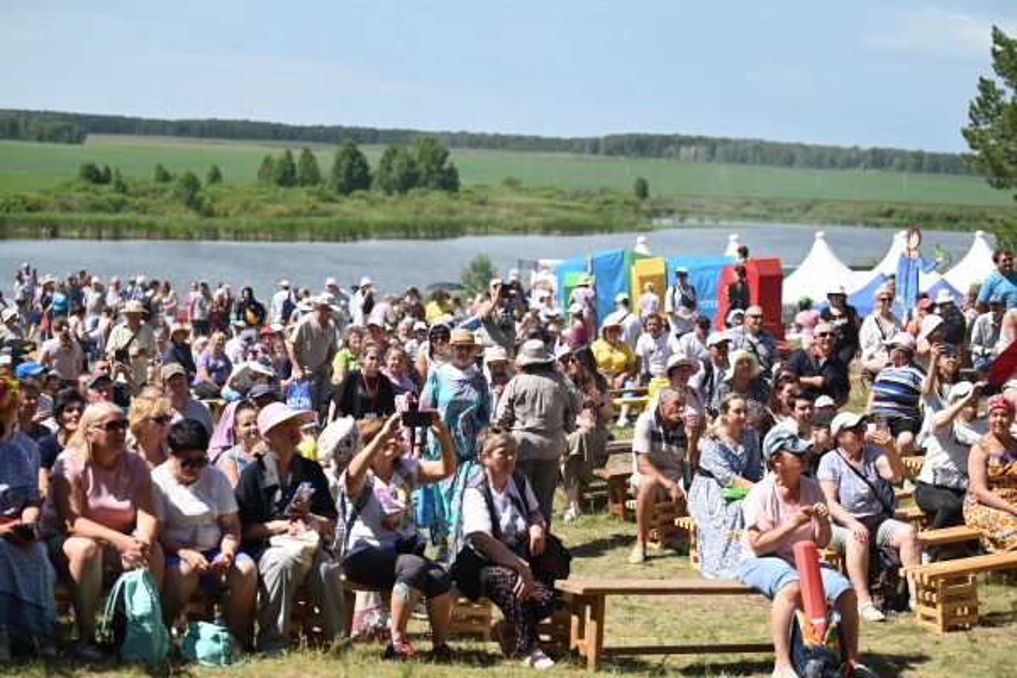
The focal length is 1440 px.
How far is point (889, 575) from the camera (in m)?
8.58
